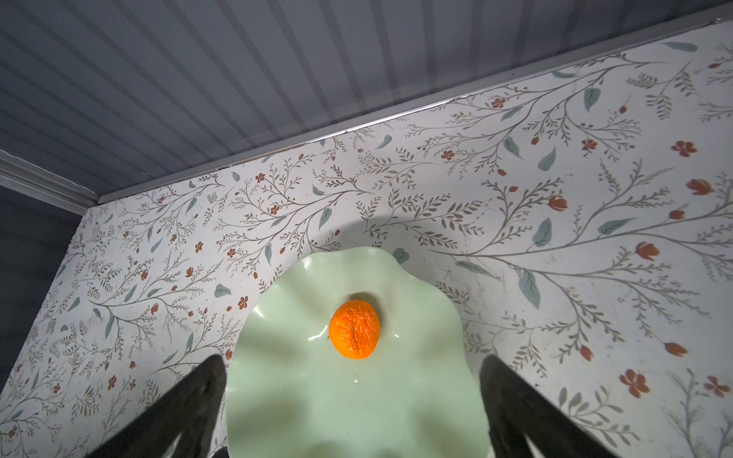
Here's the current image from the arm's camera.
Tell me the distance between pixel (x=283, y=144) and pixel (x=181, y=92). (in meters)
About 0.166 meters

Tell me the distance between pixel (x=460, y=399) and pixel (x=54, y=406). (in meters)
About 0.597 meters

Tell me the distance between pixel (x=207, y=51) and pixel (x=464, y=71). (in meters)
About 0.360 meters

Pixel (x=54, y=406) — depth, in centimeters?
About 39.5 centimeters

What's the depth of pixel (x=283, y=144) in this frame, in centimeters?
About 46.8 centimeters

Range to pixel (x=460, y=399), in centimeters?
About 18.7 centimeters

